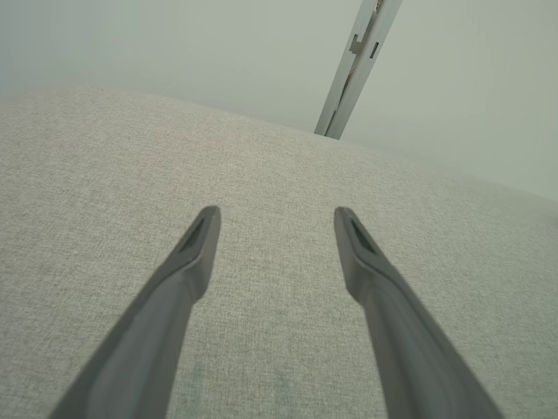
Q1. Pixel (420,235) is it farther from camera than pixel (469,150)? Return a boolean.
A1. false

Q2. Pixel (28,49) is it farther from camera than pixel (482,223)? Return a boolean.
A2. true

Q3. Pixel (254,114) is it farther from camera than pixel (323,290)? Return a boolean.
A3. true

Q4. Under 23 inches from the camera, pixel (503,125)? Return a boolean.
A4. false

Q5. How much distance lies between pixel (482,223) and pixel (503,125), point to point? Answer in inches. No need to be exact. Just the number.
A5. 24

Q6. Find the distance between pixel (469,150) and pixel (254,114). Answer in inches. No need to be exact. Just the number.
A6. 24

